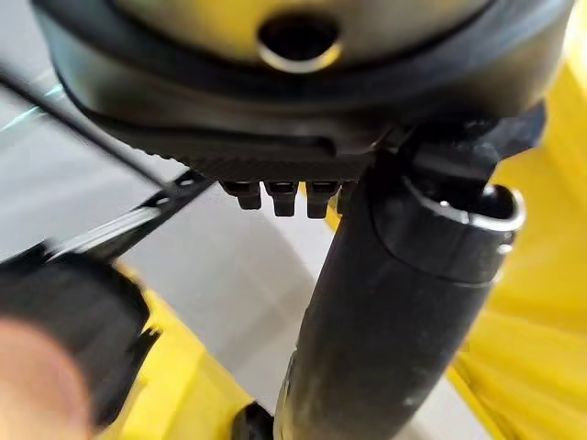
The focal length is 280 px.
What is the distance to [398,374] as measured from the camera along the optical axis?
75mm

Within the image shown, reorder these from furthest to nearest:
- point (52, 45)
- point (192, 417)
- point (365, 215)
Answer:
point (192, 417) → point (365, 215) → point (52, 45)

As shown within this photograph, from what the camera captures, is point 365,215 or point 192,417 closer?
point 365,215

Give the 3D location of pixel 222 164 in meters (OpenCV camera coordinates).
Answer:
(-0.024, -0.019, 0.077)

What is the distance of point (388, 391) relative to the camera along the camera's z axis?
78 millimetres

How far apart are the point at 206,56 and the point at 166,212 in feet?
1.816

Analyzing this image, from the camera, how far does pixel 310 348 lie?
86 millimetres

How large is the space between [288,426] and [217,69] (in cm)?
11.0

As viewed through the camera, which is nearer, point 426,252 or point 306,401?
point 426,252

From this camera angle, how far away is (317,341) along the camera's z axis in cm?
8.2

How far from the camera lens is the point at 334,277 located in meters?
0.076

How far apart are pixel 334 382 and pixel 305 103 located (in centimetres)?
7.5

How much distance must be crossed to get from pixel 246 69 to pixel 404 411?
94 mm

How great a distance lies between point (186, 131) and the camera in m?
0.054

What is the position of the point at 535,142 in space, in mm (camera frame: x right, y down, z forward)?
(47, -18, 57)

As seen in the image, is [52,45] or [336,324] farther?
[336,324]

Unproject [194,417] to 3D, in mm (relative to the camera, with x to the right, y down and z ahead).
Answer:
(-145, 240, 356)

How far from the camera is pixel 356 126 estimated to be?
5.2cm

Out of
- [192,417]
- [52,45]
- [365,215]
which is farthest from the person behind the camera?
[192,417]

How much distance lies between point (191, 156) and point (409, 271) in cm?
5.7

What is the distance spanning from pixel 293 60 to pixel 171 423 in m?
0.401

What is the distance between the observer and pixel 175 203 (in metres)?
0.543

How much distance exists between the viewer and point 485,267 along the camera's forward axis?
0.060 m
